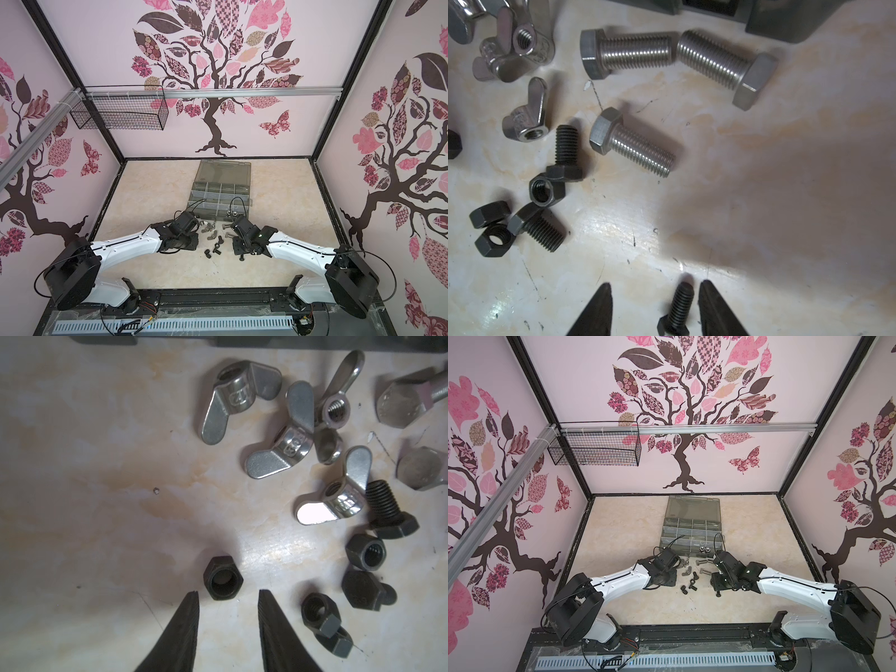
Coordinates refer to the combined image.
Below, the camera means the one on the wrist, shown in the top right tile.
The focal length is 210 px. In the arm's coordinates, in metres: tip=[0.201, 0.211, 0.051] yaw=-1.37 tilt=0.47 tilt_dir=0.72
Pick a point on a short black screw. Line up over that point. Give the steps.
Short black screw: pixel (676, 319)
Spot straight below the gripper: (675, 256)
Offset right in the image ≈ 0.003 m
Offset up in the image ≈ -0.033 m
Image right, in the arm's axes = (cos(yaw), sin(yaw)) = (cos(-1.37), sin(-1.37)) = (0.199, -0.980)
Image up, in the arm's axes = (-sin(yaw), cos(yaw)) = (0.980, 0.199)
Move = offset right · image right + offset up · image up = 0.003 · (0.199, -0.980) + (-0.033) · (0.980, 0.199) = (-0.032, -0.010) m
Target = tip + move = (0.201, 0.211) + (-0.032, -0.010) = (0.169, 0.201) m
Distance to move = √((-0.032)² + (-0.010)²) = 0.034 m
Lined up before the move (within 0.02 m)? 0.034 ≥ 0.02, so no
